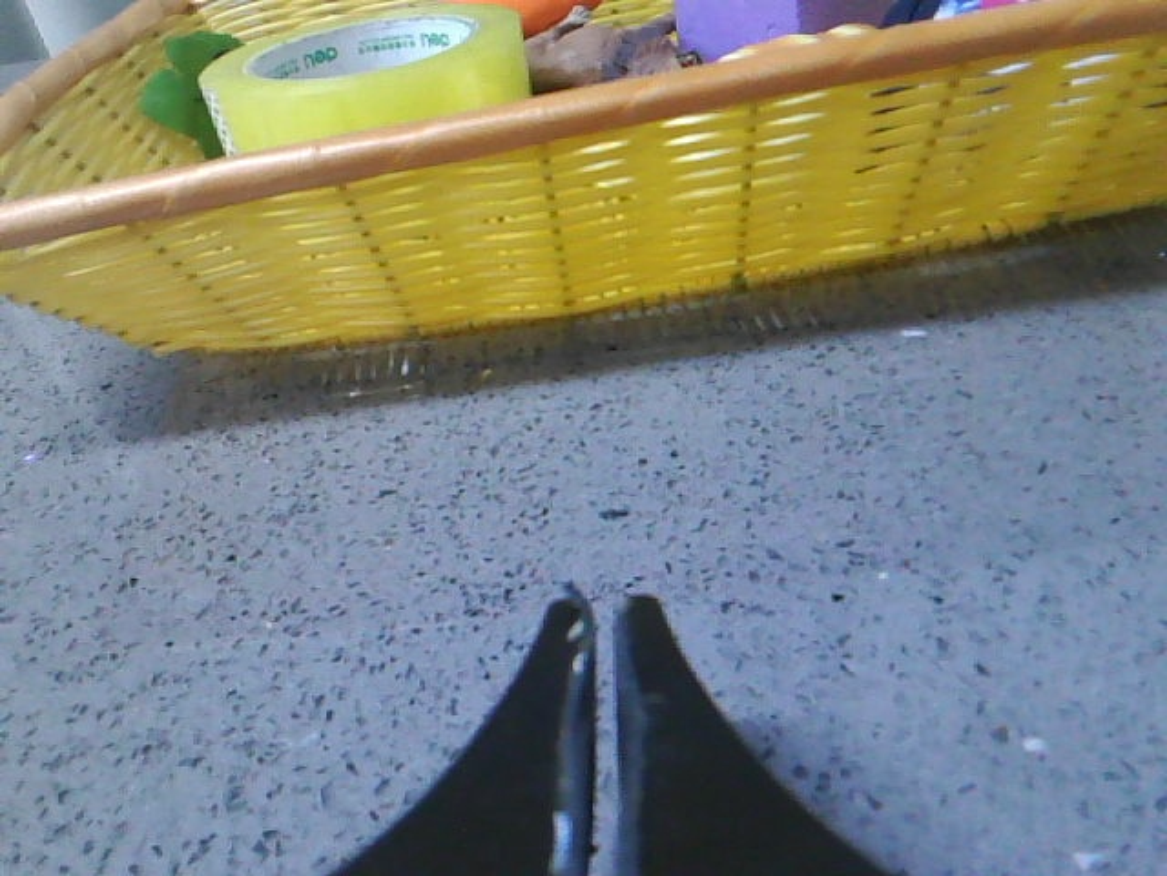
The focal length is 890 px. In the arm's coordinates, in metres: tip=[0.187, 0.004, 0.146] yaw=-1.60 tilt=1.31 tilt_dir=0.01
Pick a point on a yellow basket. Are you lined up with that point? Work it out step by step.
Yellow basket: at (805, 156)
Where the gripper would land, going straight down: (634, 821)
Error right in the picture ≈ 0.053 m
Error up in the picture ≈ 0.124 m
Picture right, in the arm's axes = (cos(yaw), sin(yaw)) = (cos(-1.60), sin(-1.60)) = (-0.029, -1.000)
Picture up, in the arm's axes = (-sin(yaw), cos(yaw)) = (1.000, -0.029)
Move = error right · picture right + error up · picture up = 0.053 · (-0.029, -1.000) + 0.124 · (1.000, -0.029) = (0.122, -0.057) m
Goal = tip + move = (0.187, 0.004) + (0.122, -0.057) = (0.309, -0.053) m
Distance to move = √(0.122² + (-0.057)²) = 0.135 m
Lined up (within 0.02 m)? 0.135 ≥ 0.02, so no
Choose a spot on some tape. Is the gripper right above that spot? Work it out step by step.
Tape: at (460, 72)
Where the gripper would land, going straight down: (634, 821)
Error right in the picture ≈ -0.036 m
Error up in the picture ≈ 0.224 m
Picture right, in the arm's axes = (cos(yaw), sin(yaw)) = (cos(-1.60), sin(-1.60)) = (-0.029, -1.000)
Picture up, in the arm's axes = (-sin(yaw), cos(yaw)) = (1.000, -0.029)
Move = error right · picture right + error up · picture up = -0.036 · (-0.029, -1.000) + 0.224 · (1.000, -0.029) = (0.225, 0.030) m
Goal = tip + move = (0.187, 0.004) + (0.225, 0.030) = (0.412, 0.034) m
Distance to move = √(0.225² + 0.030²) = 0.227 m
Lined up (within 0.02 m)? 0.227 ≥ 0.02, so no
